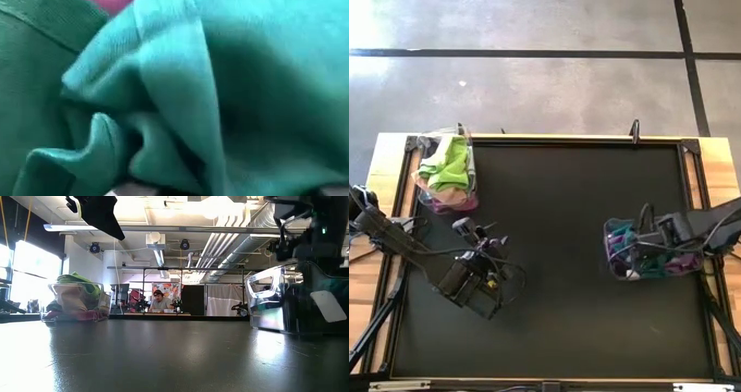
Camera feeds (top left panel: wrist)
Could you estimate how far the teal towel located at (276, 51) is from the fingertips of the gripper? 4.4 cm in a straight line.
